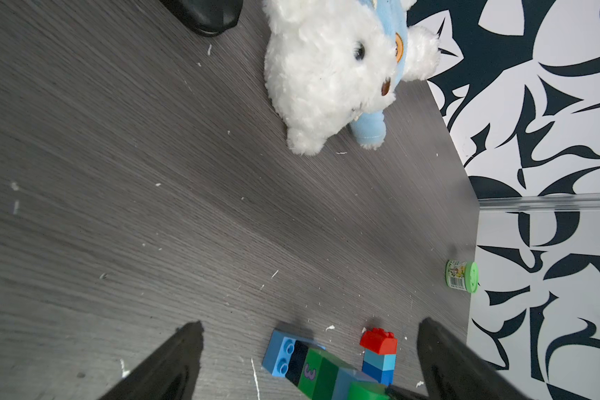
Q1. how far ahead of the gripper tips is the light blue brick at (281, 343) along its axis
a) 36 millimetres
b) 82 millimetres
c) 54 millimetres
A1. b)

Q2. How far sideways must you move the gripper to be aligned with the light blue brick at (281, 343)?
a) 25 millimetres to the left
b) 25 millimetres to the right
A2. a)

